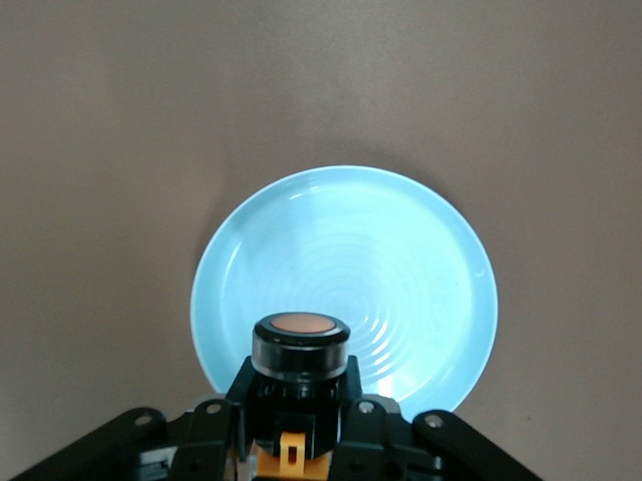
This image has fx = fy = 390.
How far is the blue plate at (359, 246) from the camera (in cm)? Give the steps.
Physical span: about 18.1 cm
Opposite edges: (199, 265), (497, 309)
Apparent span = sqrt((497 - 199)^2 + (309 - 265)^2) = 301 px
Distance = focal length * physical span / apparent span = 390 * 18.1 / 301 = 23.5 cm
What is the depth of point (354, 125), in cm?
23.1
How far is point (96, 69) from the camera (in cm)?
22.4
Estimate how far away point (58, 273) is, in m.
0.248
